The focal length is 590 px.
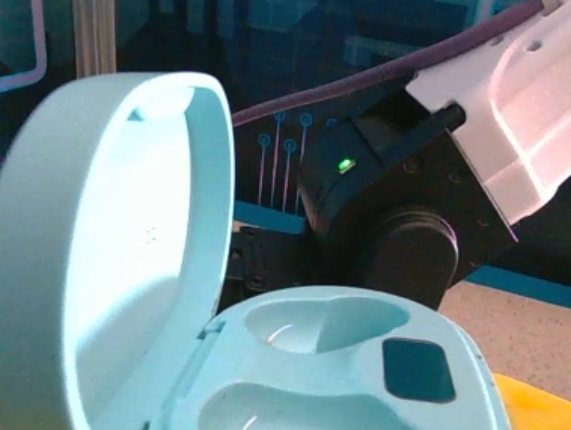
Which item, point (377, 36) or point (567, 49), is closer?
point (567, 49)

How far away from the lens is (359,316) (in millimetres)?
99

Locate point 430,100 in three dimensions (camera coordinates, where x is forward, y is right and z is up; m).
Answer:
(0.212, 0.053, 0.042)

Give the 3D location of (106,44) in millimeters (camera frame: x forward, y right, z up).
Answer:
(797, -240, 230)

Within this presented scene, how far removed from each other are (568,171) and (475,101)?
4.9cm

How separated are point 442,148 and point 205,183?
0.10m

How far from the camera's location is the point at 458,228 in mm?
203

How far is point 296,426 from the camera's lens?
74mm

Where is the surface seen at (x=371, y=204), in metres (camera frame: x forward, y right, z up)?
(0.197, 0.029, 0.004)

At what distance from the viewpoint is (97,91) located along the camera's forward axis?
72 millimetres

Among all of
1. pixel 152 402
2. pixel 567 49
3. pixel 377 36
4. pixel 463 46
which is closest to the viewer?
pixel 152 402

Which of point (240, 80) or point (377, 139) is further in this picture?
point (240, 80)

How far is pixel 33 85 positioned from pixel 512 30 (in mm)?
679

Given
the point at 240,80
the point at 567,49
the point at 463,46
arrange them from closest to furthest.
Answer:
1. the point at 567,49
2. the point at 463,46
3. the point at 240,80

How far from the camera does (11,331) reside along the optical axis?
0.199ft

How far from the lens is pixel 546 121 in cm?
20.1

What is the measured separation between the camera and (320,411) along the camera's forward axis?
0.241 ft

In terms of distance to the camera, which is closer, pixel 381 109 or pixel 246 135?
pixel 381 109

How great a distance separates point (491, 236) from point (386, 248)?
0.04m

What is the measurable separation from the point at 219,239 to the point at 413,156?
9.5 cm

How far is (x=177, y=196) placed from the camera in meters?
0.11

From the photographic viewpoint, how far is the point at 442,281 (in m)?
0.20

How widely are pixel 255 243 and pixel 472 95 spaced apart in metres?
0.10
